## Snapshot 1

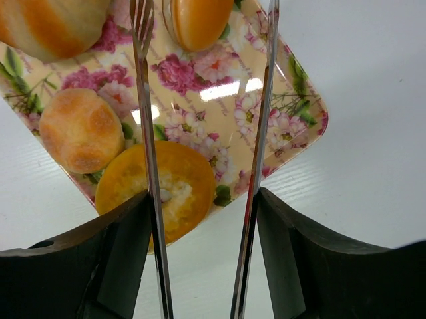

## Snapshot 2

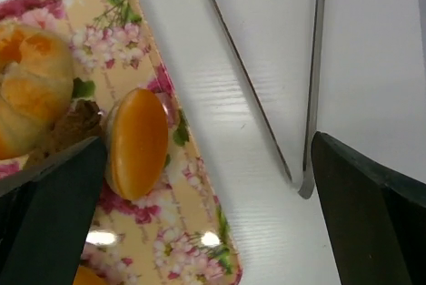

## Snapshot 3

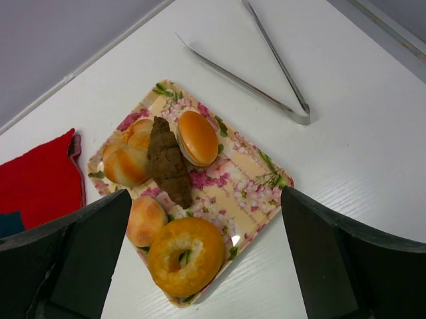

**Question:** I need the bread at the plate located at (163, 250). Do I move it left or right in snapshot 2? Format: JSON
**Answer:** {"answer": "right"}

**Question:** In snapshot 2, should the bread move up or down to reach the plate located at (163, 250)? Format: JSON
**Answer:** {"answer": "down"}

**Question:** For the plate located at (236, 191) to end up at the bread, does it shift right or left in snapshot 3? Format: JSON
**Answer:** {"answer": "left"}

